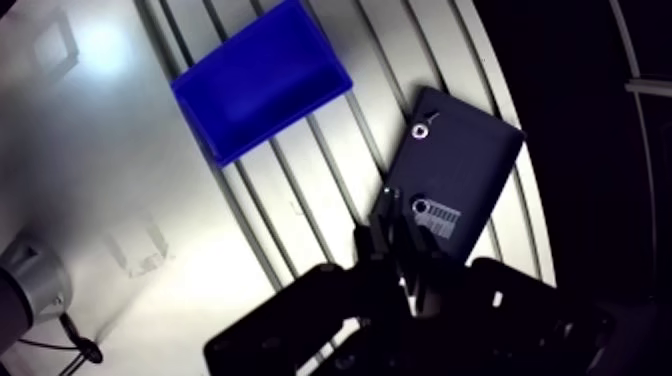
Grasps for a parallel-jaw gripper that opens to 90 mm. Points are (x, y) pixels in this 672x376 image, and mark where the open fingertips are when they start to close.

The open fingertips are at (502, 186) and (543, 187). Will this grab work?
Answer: No

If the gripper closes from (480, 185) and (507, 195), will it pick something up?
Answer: Yes

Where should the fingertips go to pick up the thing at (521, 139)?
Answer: [[489, 169], [518, 166]]

